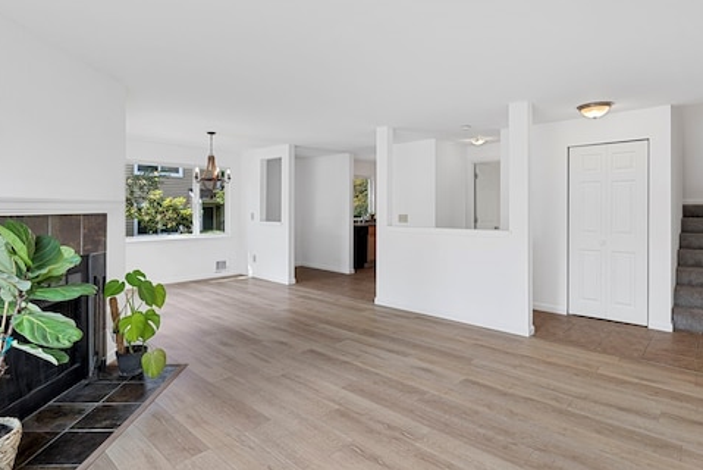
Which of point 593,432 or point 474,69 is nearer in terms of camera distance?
point 593,432

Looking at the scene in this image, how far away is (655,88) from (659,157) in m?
1.03

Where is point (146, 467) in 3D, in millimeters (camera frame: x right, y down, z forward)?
(-1069, 1198, 2118)

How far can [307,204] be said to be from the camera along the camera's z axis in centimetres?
894

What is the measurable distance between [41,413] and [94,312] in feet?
2.55

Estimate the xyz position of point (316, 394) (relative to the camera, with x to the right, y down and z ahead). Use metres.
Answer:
(-0.26, 1.14, 2.94)

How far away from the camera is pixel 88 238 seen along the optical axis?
9.99 ft

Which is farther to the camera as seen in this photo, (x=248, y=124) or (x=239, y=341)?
(x=248, y=124)

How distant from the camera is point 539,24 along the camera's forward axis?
2329 millimetres

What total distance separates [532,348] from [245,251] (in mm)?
5552

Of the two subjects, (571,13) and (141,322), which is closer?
(571,13)

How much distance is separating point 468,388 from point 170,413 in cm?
209

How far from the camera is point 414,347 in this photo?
12.9 feet

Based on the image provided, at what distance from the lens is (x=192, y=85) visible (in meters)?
3.51

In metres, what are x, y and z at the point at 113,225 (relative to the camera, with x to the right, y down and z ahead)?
(-2.06, -0.09, 3.39)

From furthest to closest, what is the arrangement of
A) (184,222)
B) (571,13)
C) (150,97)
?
(184,222)
(150,97)
(571,13)

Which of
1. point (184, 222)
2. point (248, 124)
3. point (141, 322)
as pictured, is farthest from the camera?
point (184, 222)

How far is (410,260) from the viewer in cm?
533

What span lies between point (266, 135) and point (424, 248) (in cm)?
294

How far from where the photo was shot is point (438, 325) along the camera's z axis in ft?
15.4

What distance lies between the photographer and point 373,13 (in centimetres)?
218

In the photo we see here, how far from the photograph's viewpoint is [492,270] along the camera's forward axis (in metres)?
4.54

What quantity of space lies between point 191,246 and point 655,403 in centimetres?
657
